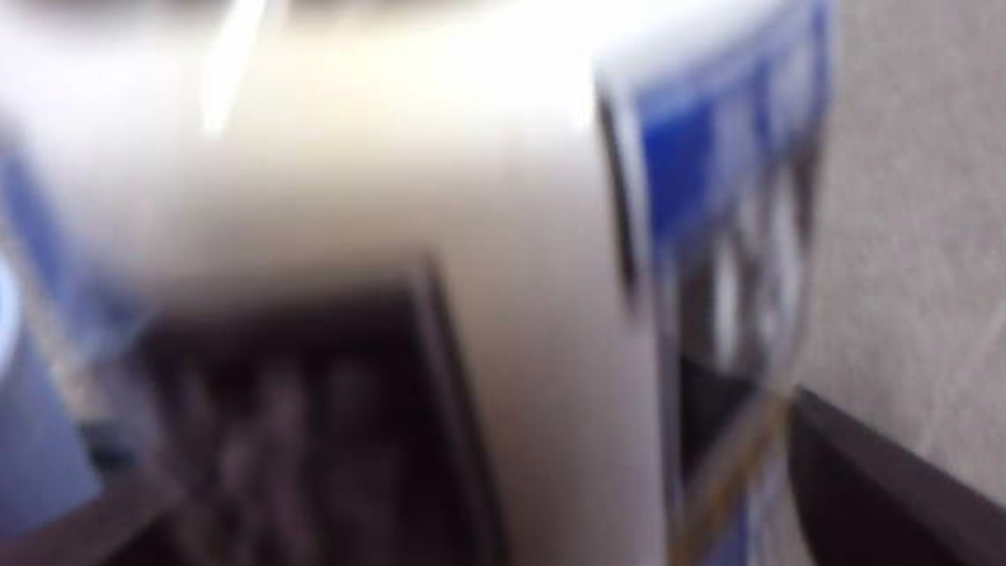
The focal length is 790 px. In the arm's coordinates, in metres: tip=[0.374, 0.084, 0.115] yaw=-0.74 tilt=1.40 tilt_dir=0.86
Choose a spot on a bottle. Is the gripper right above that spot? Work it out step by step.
Bottle: pixel (418, 245)
Where the gripper would land: (541, 414)
Offset right in the image ≈ 0.002 m
Offset up in the image ≈ -0.054 m, ignoring height (the point only appears above the landing spot because of the viewpoint)
Image right, in the arm's axes = (cos(yaw), sin(yaw)) = (cos(-0.74), sin(-0.74)) = (0.738, -0.674)
Image up, in the arm's axes = (-sin(yaw), cos(yaw)) = (0.674, 0.738)
Move = offset right · image right + offset up · image up = 0.002 · (0.738, -0.674) + (-0.054) · (0.674, 0.738) = (-0.035, -0.041) m
Goal = tip + move = (0.374, 0.084) + (-0.035, -0.041) = (0.339, 0.043) m
Distance to move = √((-0.035)² + (-0.041)²) = 0.054 m
Lined up (within 0.02 m)? 0.054 ≥ 0.02, so no
